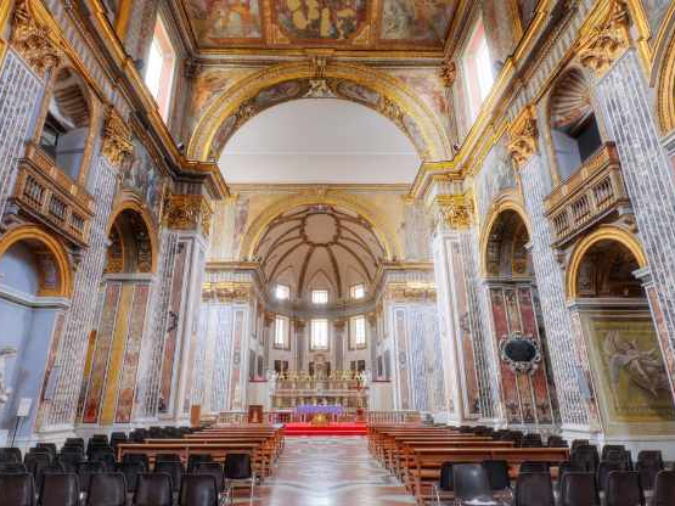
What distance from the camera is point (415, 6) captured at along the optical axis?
50.0 feet

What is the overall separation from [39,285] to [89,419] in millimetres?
3783

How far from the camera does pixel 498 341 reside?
11.7 metres

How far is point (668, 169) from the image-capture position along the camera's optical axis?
6.21 m

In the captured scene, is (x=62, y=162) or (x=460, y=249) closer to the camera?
(x=62, y=162)

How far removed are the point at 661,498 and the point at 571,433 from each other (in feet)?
15.1

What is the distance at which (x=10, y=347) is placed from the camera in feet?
23.2

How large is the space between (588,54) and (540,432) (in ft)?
26.5

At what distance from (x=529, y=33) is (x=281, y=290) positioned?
89.6ft

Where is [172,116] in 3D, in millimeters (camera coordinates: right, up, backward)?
(-4971, 4102, -13572)

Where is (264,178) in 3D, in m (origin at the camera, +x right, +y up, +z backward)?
(-3.86, 3.93, -24.01)

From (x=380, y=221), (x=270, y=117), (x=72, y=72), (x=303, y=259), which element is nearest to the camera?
(x=72, y=72)

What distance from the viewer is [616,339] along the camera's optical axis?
817cm

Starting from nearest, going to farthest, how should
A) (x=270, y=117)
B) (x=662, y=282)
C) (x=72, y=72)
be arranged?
(x=662, y=282) → (x=72, y=72) → (x=270, y=117)

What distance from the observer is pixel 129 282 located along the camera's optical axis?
11.5m

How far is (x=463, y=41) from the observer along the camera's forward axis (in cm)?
1484

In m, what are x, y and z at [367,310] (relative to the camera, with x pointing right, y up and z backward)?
(2.16, -4.19, -33.33)

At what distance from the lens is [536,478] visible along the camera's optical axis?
157 inches

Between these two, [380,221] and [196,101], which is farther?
[380,221]

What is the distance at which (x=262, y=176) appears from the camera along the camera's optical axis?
78.3 feet

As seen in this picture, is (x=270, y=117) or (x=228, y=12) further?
(x=270, y=117)

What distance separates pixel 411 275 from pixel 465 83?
36.7 feet

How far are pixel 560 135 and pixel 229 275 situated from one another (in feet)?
57.6
